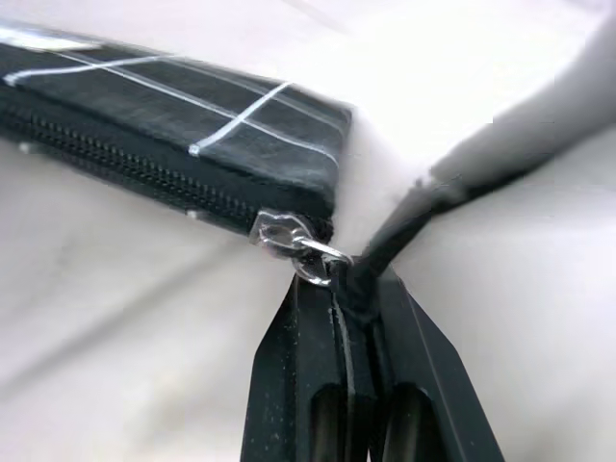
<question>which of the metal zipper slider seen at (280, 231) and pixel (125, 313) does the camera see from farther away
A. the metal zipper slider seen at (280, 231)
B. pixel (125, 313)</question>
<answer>B.</answer>
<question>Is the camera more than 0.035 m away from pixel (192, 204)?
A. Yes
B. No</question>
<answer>A.</answer>
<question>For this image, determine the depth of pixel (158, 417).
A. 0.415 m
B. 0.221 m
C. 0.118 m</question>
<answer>C.</answer>
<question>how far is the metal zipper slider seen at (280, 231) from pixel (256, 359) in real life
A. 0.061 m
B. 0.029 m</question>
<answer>B.</answer>
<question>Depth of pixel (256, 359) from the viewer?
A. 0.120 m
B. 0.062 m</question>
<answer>B.</answer>
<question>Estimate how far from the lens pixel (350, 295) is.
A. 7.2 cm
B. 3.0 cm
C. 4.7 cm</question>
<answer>A.</answer>
